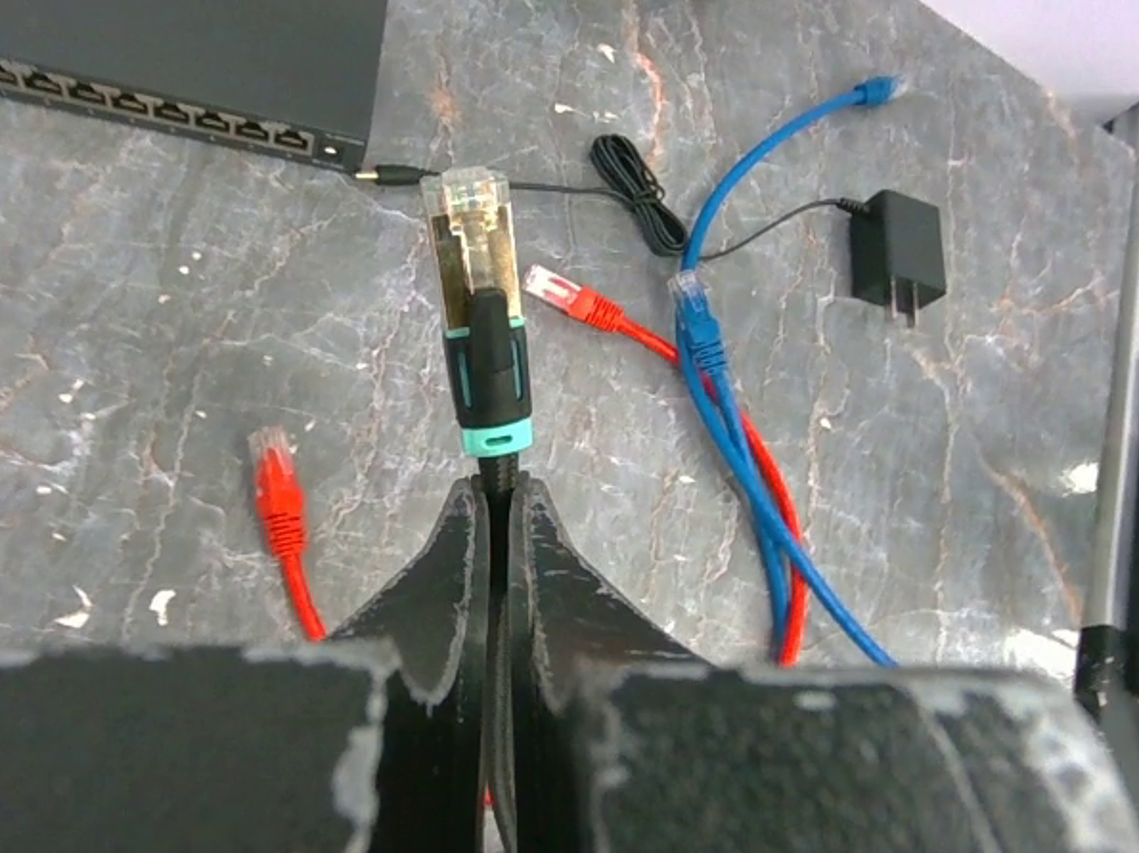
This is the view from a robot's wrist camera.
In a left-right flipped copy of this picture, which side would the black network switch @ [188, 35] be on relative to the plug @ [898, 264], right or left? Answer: right
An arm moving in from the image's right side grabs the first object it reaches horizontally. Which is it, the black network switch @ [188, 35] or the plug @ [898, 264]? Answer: the plug
